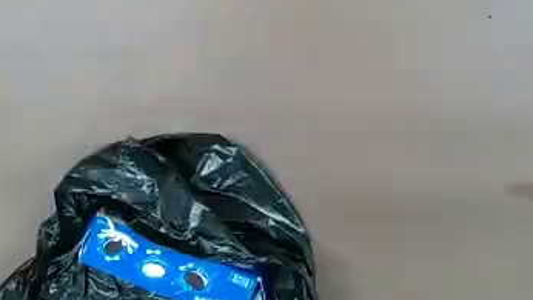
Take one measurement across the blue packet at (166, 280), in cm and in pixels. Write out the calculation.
True size ≈ 4.7 cm
Edge pixels: (161, 296), (178, 253)
Size in the image = sqrt((178 - 161)^2 + (296 - 253)^2) = 46 px
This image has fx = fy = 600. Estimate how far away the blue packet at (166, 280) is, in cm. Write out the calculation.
Distance = focal length * true size / size in the image = 600 * 4.7 / 46 = 61.3 cm
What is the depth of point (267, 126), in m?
0.633
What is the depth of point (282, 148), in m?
0.636
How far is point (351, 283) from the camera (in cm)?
65.1
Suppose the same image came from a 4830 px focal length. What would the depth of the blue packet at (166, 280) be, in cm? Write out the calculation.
Distance = focal length * true size / size in the image = 4830 * 4.7 / 46 = 493.5 cm
